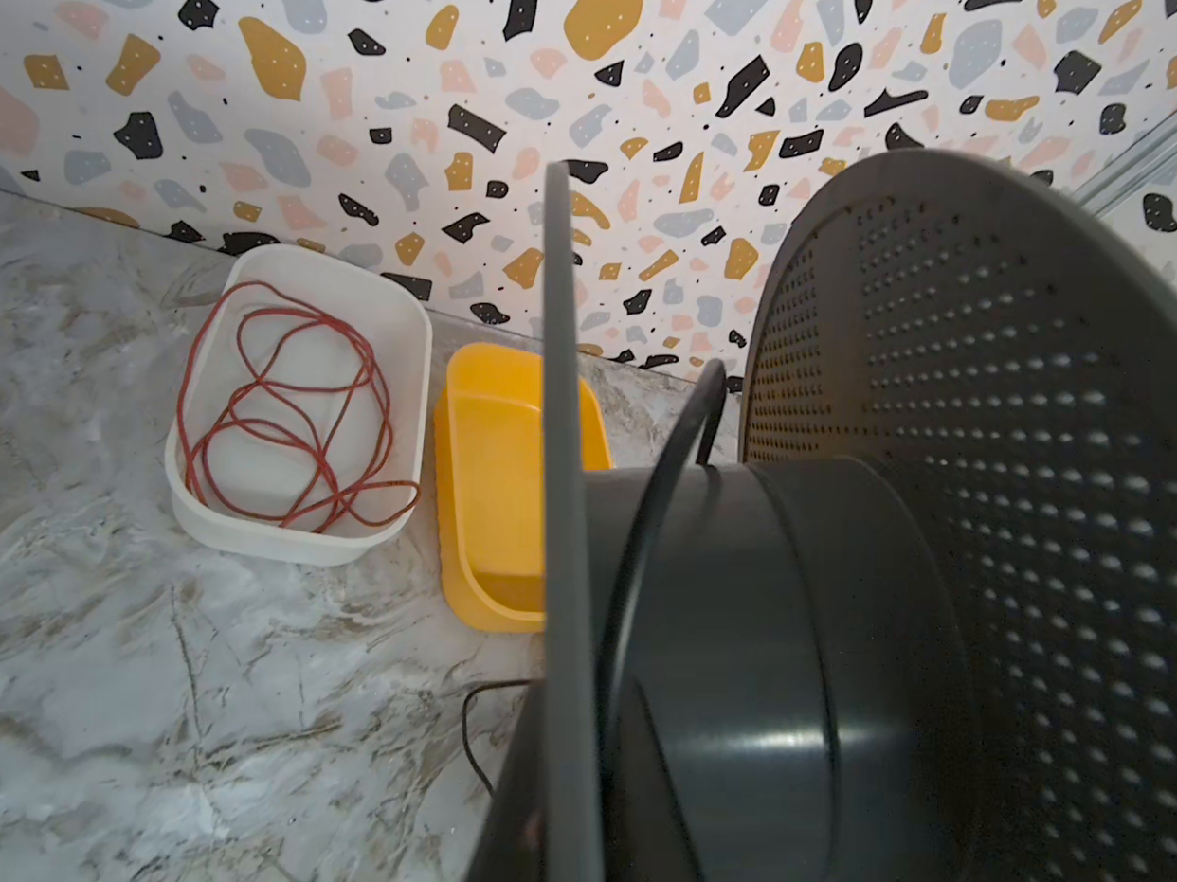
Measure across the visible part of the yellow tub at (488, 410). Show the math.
Real size ≈ 24.1 cm
Edge pixels: (487, 344), (491, 631)
Apparent size = √((491 - 487)² + (631 - 344)²) = 287 px
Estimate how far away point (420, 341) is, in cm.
57.0
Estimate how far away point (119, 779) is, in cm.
35.2
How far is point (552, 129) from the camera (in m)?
0.57
